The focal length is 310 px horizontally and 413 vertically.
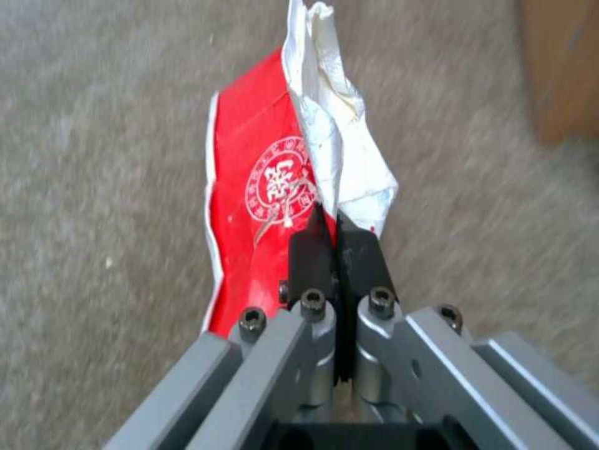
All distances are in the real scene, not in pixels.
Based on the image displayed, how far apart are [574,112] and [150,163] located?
1.009 ft

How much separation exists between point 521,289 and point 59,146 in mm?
357

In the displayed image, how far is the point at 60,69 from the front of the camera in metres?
0.323

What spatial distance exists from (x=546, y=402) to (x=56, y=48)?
46.7 cm

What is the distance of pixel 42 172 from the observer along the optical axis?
9.70 inches

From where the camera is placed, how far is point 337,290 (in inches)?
4.05

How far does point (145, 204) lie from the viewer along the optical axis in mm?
224

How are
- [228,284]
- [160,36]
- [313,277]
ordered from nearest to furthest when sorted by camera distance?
[313,277] → [228,284] → [160,36]

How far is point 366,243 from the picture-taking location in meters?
0.115

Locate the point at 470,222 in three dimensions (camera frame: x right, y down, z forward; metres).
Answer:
(0.115, -0.002, 0.204)

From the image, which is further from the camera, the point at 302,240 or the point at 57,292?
the point at 57,292

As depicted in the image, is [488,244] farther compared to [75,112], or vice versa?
[75,112]

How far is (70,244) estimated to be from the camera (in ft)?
0.691

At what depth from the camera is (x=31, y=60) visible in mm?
332

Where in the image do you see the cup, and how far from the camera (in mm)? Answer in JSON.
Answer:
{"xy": [256, 205], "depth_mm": 161}

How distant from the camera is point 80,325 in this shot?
182 millimetres

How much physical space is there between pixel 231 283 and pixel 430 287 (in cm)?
11.7

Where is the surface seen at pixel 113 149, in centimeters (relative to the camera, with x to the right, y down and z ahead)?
(-15.7, -4.9, 25.5)
